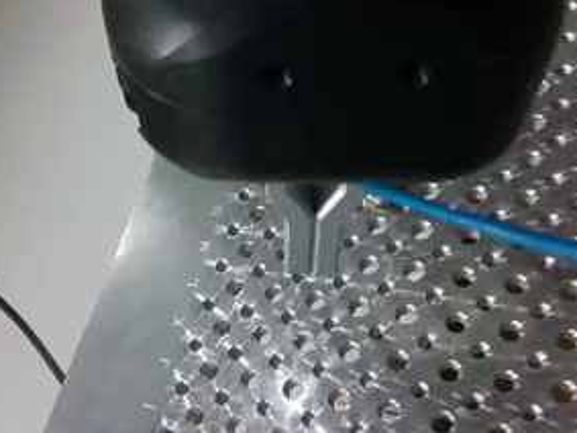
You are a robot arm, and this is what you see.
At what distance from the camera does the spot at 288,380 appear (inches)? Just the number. 10.3
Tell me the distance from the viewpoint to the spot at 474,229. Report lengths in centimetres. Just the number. 27.0
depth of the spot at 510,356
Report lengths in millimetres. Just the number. 241
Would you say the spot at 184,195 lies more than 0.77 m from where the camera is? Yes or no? no
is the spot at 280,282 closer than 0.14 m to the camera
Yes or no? no
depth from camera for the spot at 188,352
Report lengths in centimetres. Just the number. 28.1
